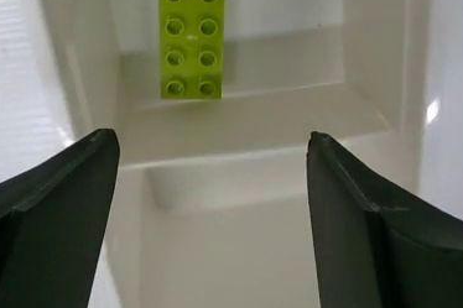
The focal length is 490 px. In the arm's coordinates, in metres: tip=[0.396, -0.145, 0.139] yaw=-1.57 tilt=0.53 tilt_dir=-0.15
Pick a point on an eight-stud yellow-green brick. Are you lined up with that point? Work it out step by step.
Eight-stud yellow-green brick: at (192, 32)
Spot straight below the gripper: (195, 51)
Offset right in the image ≈ -0.001 m
Offset up in the image ≈ 0.009 m
Image right, in the arm's axes = (cos(yaw), sin(yaw)) = (cos(-1.57), sin(-1.57)) = (0.001, -1.000)
Image up, in the arm's axes = (-sin(yaw), cos(yaw)) = (1.000, 0.001)
Move = offset right × image right + offset up × image up = -0.001 × (0.001, -1.000) + 0.009 × (1.000, 0.001) = (0.009, 0.001) m
Goal = tip + move = (0.396, -0.145) + (0.009, 0.001) = (0.405, -0.144) m
Length of the move = √(0.009² + 0.001²) = 0.009 m
Lined up (within 0.02 m)? 0.009 < 0.02, so yes
